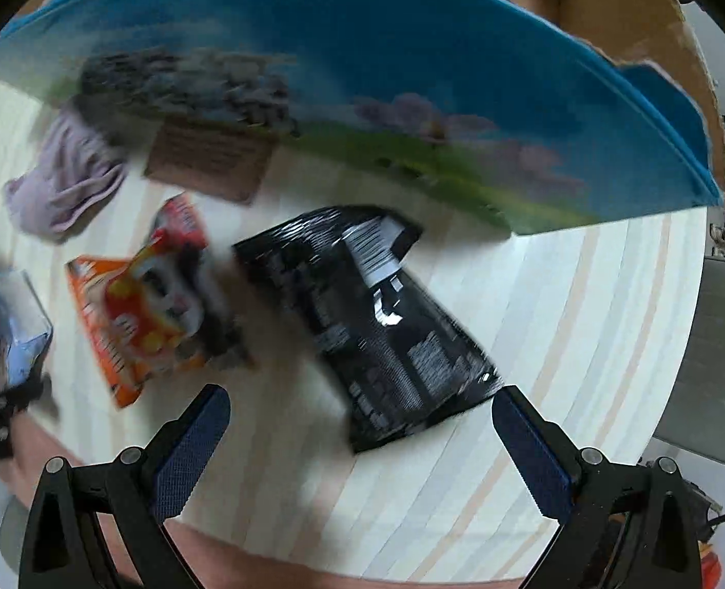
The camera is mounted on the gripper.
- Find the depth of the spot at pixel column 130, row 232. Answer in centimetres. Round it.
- Roughly 13 cm
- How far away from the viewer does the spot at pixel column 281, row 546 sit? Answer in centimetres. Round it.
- Roughly 14 cm
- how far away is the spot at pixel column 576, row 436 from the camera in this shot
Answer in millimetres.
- Roughly 140 mm
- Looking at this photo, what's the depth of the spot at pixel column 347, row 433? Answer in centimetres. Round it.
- Roughly 13 cm
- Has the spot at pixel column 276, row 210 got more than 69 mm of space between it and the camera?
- Yes
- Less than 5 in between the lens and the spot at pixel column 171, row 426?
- Yes
